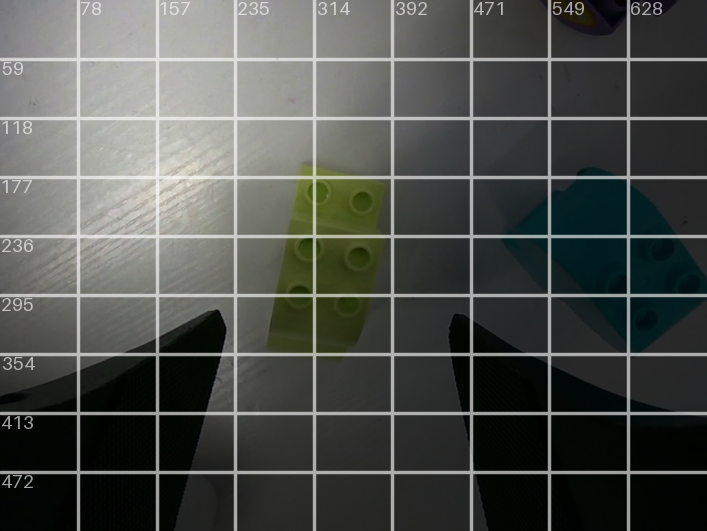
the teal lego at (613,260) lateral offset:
8 centimetres to the right
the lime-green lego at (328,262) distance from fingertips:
2 centimetres
